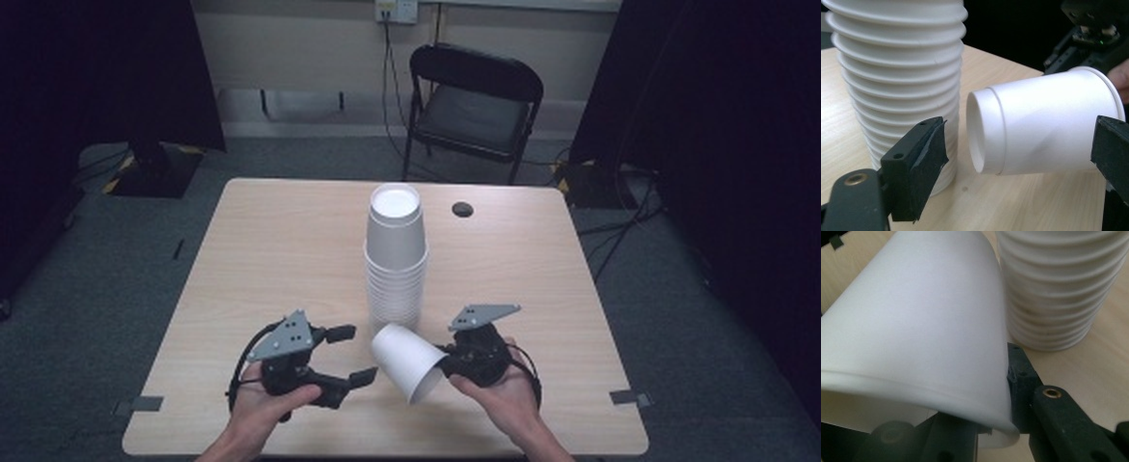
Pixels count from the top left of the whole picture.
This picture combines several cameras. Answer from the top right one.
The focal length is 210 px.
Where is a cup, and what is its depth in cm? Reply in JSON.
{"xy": [1045, 127], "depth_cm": 14.2}
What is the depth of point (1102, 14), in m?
0.172
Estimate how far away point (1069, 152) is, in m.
0.149
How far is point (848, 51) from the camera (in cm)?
13.6
